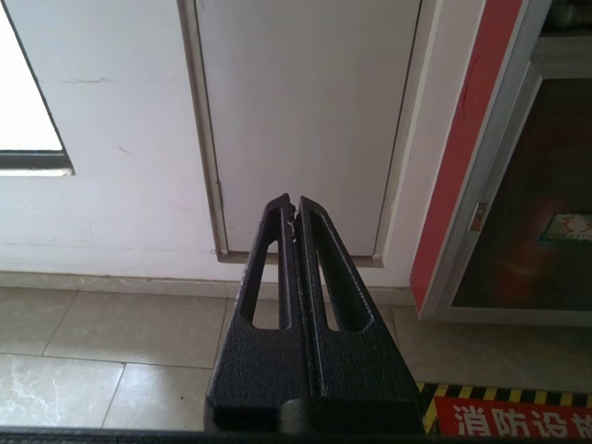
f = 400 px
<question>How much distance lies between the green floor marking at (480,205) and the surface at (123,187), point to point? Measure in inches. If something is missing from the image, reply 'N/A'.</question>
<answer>N/A</answer>
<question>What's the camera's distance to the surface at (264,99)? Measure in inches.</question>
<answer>41.8</answer>
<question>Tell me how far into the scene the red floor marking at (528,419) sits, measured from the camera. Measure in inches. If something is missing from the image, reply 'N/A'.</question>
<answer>47.6</answer>
